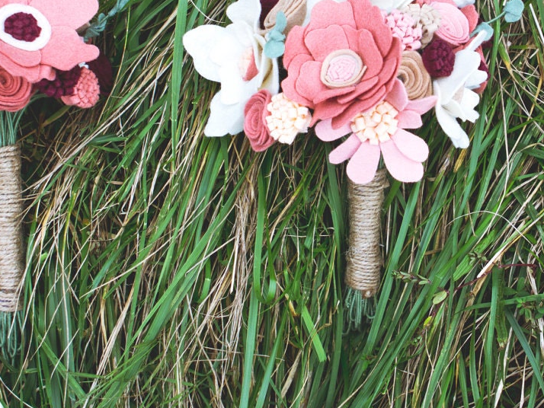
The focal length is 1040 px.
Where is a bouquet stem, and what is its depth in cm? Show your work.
Pixel: (364, 246)
Edges: (356, 326), (378, 170)
Apparent size = sqrt((378 - 356)**2 + (326 - 170)**2) = 158 px
Physical size ~ 10.9 cm
Distance from the camera = focal length * physical size / apparent size = 1040 * 10.9 / 158 = 71.7 cm
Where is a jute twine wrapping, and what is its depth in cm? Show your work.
Pixel: (5, 228)
Edges: (4, 146), (6, 312)
Apparent size = sqrt((6 - 4)**2 + (312 - 146)**2) = 166 px
Physical size ~ 11.6 cm
Distance from the camera = focal length * physical size / apparent size = 1040 * 11.6 / 166 = 72.7 cm
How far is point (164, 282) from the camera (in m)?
0.719
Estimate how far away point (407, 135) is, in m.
0.677
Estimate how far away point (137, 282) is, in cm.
71.8
